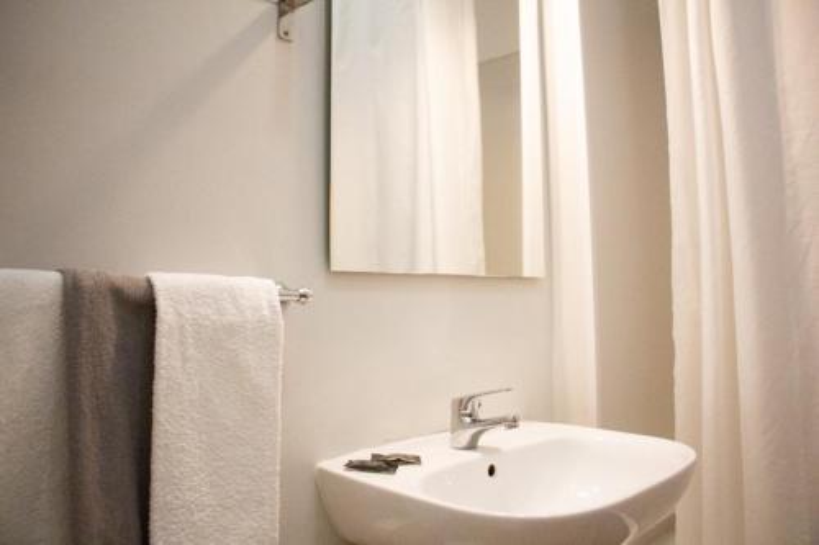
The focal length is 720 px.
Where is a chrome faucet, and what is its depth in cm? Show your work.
Pixel: (472, 421)
Edge pixels: (449, 437), (510, 390)
Size in the image = √((510 - 449)² + (437 - 390)²) = 77 px
Physical size ≈ 12.9 cm
Distance = focal length × physical size / size in the image = 720 × 12.9 / 77 = 120.6 cm
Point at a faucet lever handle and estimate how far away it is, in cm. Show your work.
Pixel: (470, 400)
Edge pixels: (457, 409), (510, 388)
Size in the image = √((510 - 457)² + (409 - 388)²) = 57 px
Physical size ≈ 9.6 cm
Distance = focal length × physical size / size in the image = 720 × 9.6 / 57 = 121.3 cm
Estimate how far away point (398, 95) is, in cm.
121.4
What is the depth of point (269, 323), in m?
0.92
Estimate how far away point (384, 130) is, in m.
1.19
